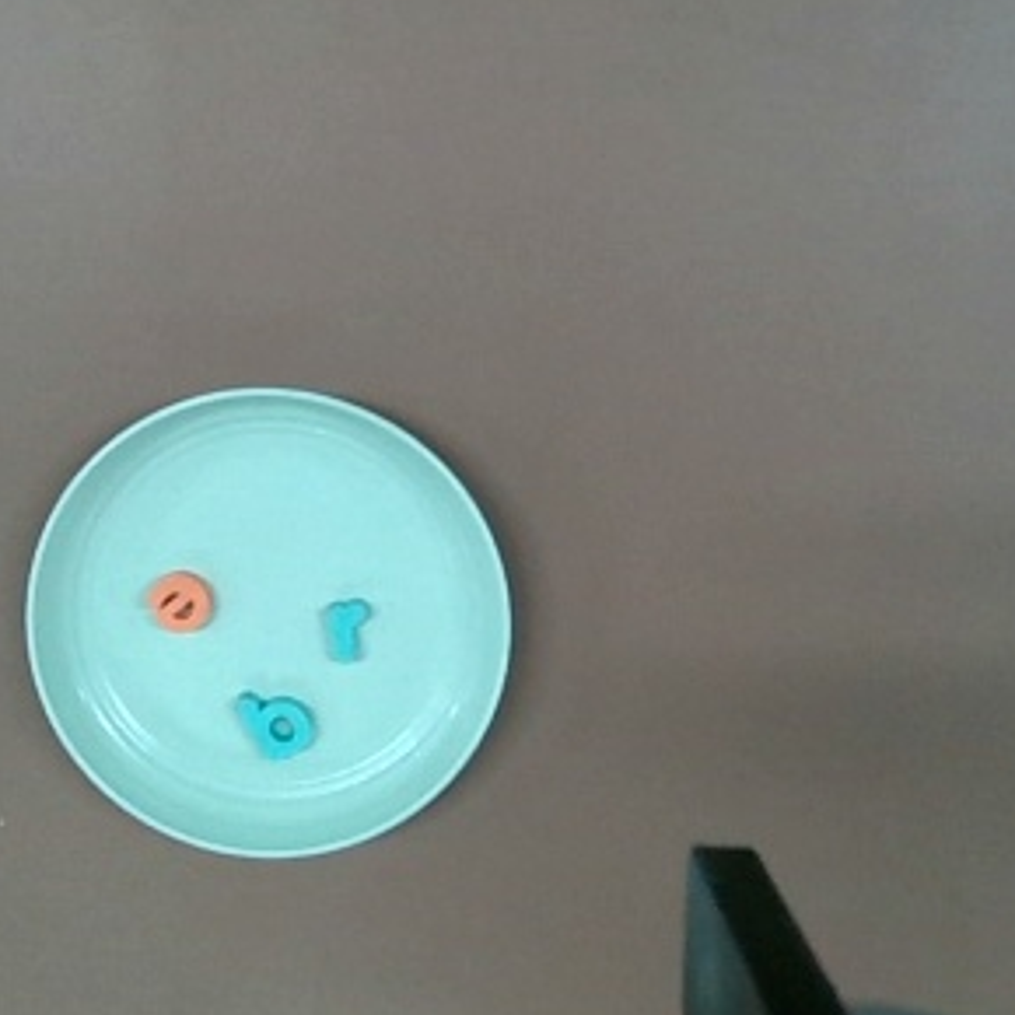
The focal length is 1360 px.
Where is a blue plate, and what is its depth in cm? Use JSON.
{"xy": [292, 726], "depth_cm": 57.2}
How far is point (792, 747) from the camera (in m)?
0.572
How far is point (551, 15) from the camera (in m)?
0.542
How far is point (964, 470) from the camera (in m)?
0.556
